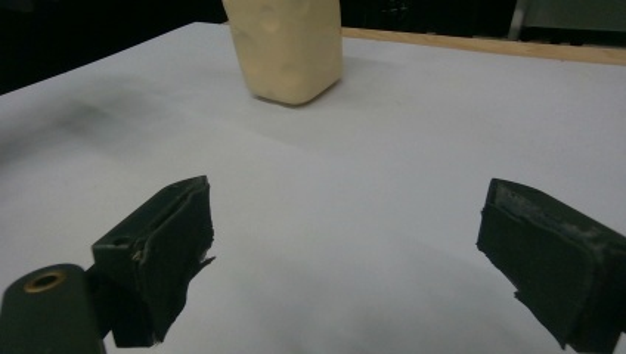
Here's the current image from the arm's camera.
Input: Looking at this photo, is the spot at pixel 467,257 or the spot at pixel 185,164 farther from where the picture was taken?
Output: The spot at pixel 185,164.
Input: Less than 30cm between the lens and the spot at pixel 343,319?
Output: Yep.
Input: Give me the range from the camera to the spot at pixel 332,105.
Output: 30.3cm.
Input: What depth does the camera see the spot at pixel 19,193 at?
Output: 26.1cm.
